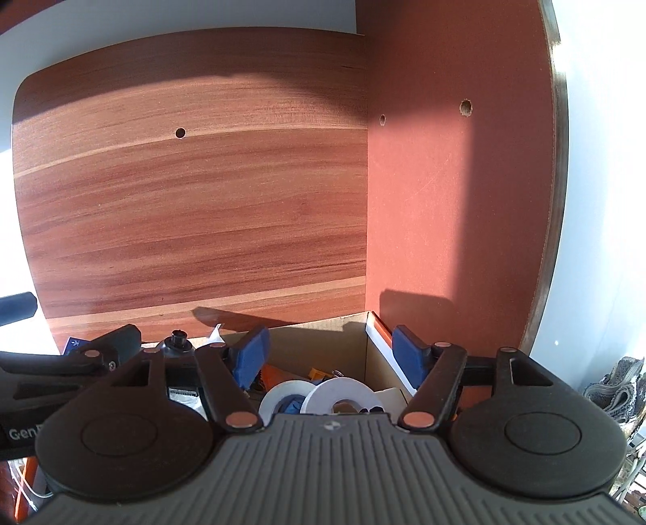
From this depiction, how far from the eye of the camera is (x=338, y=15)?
19.7cm

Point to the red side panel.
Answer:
[456,201]

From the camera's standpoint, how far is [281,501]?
0.038 m

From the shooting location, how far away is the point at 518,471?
0.124 ft

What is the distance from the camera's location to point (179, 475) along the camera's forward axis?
4.0cm

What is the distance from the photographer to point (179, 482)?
0.125 feet

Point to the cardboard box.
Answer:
[323,335]
